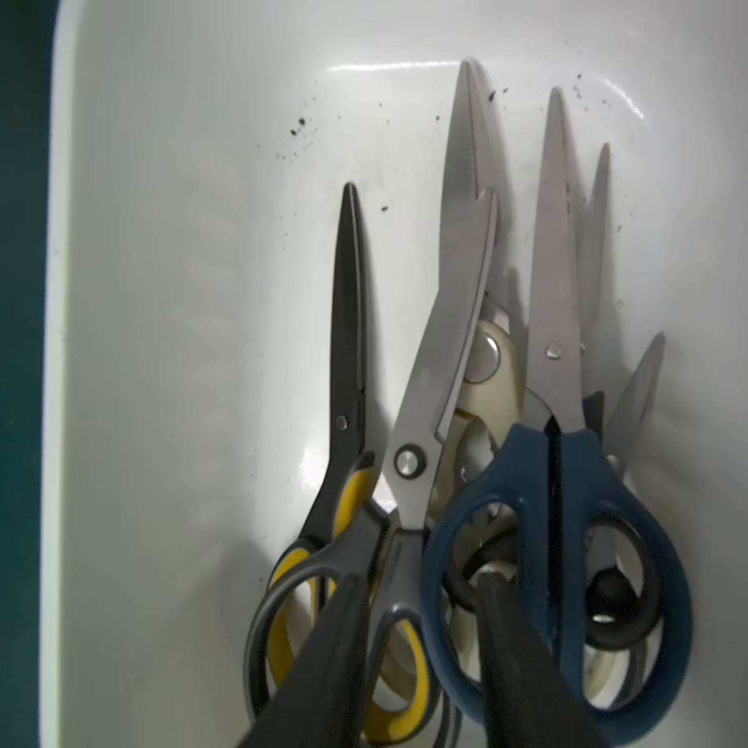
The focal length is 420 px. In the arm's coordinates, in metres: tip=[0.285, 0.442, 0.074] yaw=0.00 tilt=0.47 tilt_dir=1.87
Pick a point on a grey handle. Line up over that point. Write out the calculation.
Grey handle: pixel (399, 609)
Where the gripper would land: (414, 559)
Offset right in the image ≈ -0.004 m
Offset up in the image ≈ -0.012 m
Image right, in the arm's axes = (cos(yaw), sin(yaw)) = (cos(0.00), sin(0.00)) = (1.000, 0.000)
Image up, in the arm's axes = (-sin(yaw), cos(yaw)) = (0.000, 1.000)
Move = offset right × image right + offset up × image up = -0.004 × (1.000, 0.000) + (-0.012) × (0.000, 1.000) = (-0.004, -0.012) m
Target = tip + move = (0.285, 0.442) + (-0.004, -0.012) = (0.281, 0.430) m
Distance to move = √((-0.004)² + (-0.012)²) = 0.013 m
Lined up to begin with (within 0.02 m)? 0.013 < 0.02, so yes
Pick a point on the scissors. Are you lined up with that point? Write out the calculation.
Scissors: pixel (447, 310)
Where the gripper would land: (414, 559)
Offset right in the image ≈ 0.009 m
Offset up in the image ≈ 0.068 m
Image right, in the arm's axes = (cos(yaw), sin(yaw)) = (cos(0.00), sin(0.00)) = (1.000, 0.000)
Image up, in the arm's axes = (-sin(yaw), cos(yaw)) = (0.000, 1.000)
Move = offset right × image right + offset up × image up = 0.009 × (1.000, 0.000) + 0.068 × (0.000, 1.000) = (0.009, 0.068) m
Target = tip + move = (0.285, 0.442) + (0.009, 0.068) = (0.294, 0.510) m
Distance to move = √(0.009² + 0.068²) = 0.069 m
Lined up (within 0.02 m)? 0.069 ≥ 0.02, so no
